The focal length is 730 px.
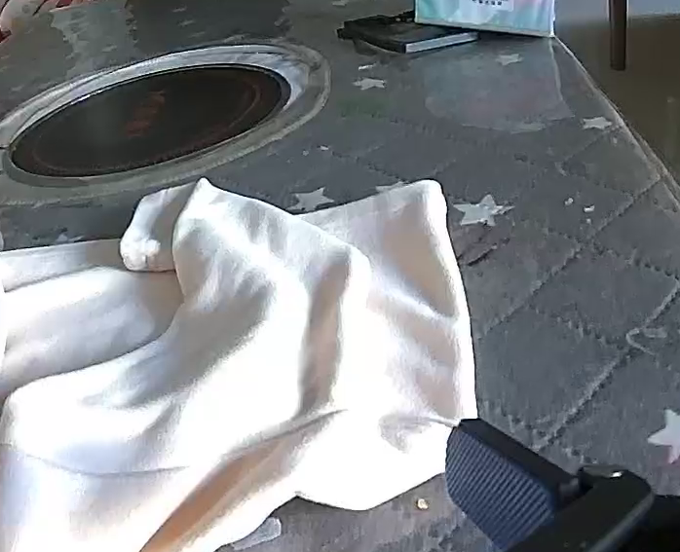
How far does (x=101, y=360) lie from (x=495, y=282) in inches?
6.66

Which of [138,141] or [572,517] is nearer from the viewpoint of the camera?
[572,517]

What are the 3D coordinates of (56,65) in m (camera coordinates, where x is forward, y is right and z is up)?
(0.734, -0.309, 0.235)

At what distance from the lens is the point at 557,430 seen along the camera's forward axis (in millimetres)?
234

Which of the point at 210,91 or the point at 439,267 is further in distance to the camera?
the point at 210,91

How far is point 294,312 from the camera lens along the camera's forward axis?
0.885ft

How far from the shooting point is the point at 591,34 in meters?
2.602

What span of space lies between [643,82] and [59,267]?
224.4cm

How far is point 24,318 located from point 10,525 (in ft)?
0.548

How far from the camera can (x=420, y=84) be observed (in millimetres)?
511

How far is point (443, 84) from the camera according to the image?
50.4cm

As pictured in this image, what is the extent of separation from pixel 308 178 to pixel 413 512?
0.234m

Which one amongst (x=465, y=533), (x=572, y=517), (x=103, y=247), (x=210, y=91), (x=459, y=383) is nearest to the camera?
(x=572, y=517)

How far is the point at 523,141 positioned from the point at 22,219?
1.013 ft

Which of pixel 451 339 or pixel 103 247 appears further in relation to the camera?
pixel 103 247

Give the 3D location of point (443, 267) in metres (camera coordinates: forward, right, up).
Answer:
(0.294, 0.043, 0.003)

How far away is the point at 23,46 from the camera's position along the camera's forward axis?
86.7 centimetres

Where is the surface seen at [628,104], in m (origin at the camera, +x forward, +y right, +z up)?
(2.052, 0.901, 0.506)

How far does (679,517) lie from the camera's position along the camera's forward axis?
0.082 metres

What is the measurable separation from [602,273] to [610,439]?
9.5cm

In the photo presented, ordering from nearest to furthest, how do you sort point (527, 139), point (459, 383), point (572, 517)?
point (572, 517) → point (459, 383) → point (527, 139)

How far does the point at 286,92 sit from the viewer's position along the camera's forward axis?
541 mm

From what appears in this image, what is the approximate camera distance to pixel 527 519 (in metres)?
0.102
